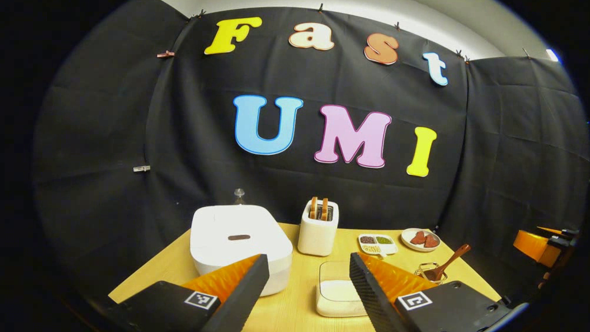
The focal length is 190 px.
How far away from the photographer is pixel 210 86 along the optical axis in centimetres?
77.9

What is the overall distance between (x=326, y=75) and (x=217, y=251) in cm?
86.2

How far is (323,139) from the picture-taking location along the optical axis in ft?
2.649

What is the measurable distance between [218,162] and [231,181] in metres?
0.117

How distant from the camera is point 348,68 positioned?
764mm

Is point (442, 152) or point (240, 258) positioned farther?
point (442, 152)

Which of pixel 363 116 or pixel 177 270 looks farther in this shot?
pixel 363 116

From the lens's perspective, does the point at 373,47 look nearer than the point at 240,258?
No

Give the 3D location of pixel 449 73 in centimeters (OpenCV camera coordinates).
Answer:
(96.5, -69.3, 74.2)

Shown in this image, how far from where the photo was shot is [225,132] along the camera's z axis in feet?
2.687

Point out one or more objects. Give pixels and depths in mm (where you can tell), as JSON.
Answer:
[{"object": "toaster", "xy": [318, 229], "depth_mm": 564}, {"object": "pale flat dish", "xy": [339, 297], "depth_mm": 362}, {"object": "wire chopstick holder", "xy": [429, 273]}, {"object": "divided grain tray", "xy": [377, 243], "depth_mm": 644}, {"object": "plate", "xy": [421, 240], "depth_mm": 642}, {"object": "rice cooker", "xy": [236, 243], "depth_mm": 356}]

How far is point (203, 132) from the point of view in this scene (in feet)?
2.654

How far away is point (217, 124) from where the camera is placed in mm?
814

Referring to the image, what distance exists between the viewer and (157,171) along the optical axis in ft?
2.668

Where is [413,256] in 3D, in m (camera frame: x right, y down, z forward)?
(0.463, 0.408, 0.551)

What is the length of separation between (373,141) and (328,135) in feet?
0.698

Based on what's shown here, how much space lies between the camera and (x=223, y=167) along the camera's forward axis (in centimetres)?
83.5

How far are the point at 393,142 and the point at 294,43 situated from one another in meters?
0.732
